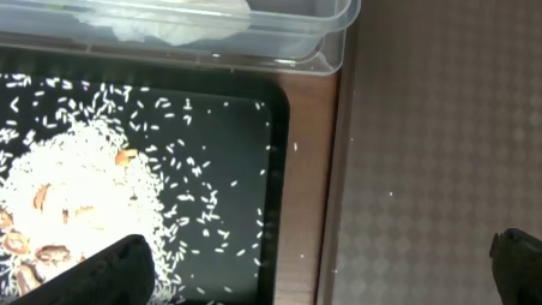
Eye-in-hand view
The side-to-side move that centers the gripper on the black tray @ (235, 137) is 7 cm left.
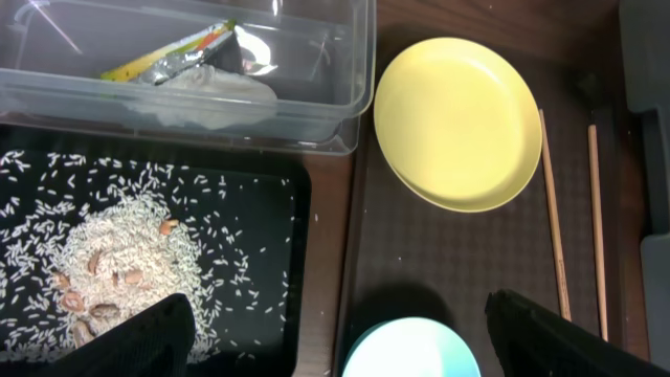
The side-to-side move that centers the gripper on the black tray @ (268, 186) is 6 cm left.
